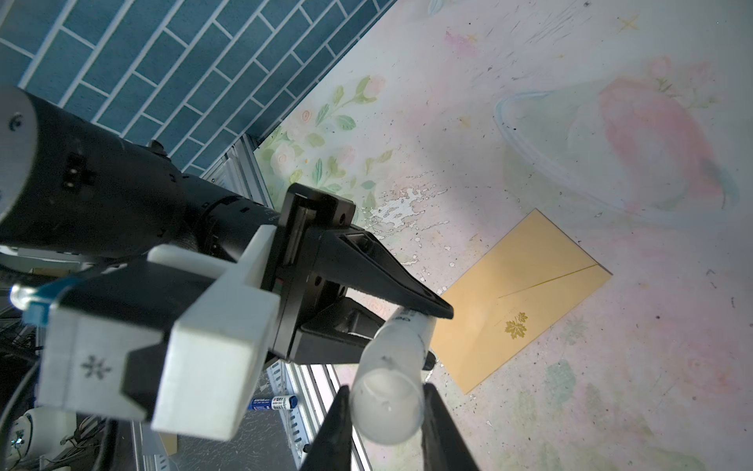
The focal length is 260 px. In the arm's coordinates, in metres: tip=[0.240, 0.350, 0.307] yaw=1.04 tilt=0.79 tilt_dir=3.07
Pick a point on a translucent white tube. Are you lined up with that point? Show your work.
Translucent white tube: pixel (388, 391)
Spot straight below the gripper: (380, 398)
Gap right in the image ≈ 0.007 m
Gap up in the image ≈ 0.005 m
Image right, in the arm's axes = (cos(yaw), sin(yaw)) = (cos(1.04), sin(1.04)) = (0.506, 0.862)
Image up, in the arm's axes = (-sin(yaw), cos(yaw)) = (-0.862, 0.506)
Move = gap right × image right + gap up × image up = 0.007 × (0.506, 0.862) + 0.005 × (-0.862, 0.506) = (-0.001, 0.009) m
New position = tip + move = (0.240, 0.350) + (-0.001, 0.009) = (0.239, 0.359) m
Distance to move = √((-0.001)² + 0.009²) = 0.009 m
Lined up (within 0.02 m)? 0.009 < 0.02, so yes
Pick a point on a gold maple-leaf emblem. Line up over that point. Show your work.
Gold maple-leaf emblem: pixel (516, 326)
Spot straight below the gripper: (380, 398)
Gap right in the image ≈ 0.058 m
Gap up in the image ≈ 0.010 m
Image right, in the arm's axes = (cos(yaw), sin(yaw)) = (cos(1.04), sin(1.04)) = (0.506, 0.862)
Image up, in the arm's axes = (-sin(yaw), cos(yaw)) = (-0.862, 0.506)
Move = gap right × image right + gap up × image up = 0.058 × (0.506, 0.862) + 0.010 × (-0.862, 0.506) = (0.021, 0.055) m
New position = tip + move = (0.240, 0.350) + (0.021, 0.055) = (0.261, 0.405) m
Distance to move = √(0.021² + 0.055²) = 0.059 m
Lined up before the move (within 0.02 m)? 0.059 ≥ 0.02, so no
